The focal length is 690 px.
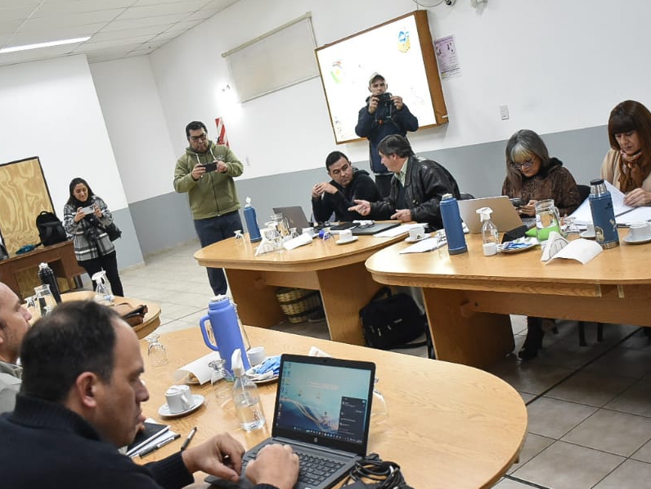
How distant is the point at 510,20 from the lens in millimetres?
5948

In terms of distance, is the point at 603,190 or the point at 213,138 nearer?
the point at 603,190

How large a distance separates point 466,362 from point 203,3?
656 cm

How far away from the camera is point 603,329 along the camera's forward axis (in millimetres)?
3883

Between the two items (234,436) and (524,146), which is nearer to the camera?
(234,436)

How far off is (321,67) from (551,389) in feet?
17.8

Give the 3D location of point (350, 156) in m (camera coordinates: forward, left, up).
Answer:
(8.04, -0.29, 1.01)

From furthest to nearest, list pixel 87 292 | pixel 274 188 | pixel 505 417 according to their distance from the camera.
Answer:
pixel 274 188 → pixel 87 292 → pixel 505 417

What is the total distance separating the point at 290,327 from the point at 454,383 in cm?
362

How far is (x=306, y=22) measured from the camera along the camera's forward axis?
26.3ft

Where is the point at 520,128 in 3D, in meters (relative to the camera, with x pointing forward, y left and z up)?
(6.15, -1.72, 1.02)

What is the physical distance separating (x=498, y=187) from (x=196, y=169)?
2.82 meters

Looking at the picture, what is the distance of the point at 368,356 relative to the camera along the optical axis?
84.7 inches

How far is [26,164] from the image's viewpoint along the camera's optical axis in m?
9.45

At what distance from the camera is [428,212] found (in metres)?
4.30

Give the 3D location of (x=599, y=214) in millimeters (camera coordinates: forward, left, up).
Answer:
(2751, -1086, 119)

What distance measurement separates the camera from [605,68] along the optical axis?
5.42 m

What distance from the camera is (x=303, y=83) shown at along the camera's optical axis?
27.6ft

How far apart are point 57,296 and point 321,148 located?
459 centimetres

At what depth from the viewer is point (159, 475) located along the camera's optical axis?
1.57 meters

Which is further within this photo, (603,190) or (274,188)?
(274,188)

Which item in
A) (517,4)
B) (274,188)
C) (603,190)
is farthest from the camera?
(274,188)

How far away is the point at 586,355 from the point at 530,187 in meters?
0.97
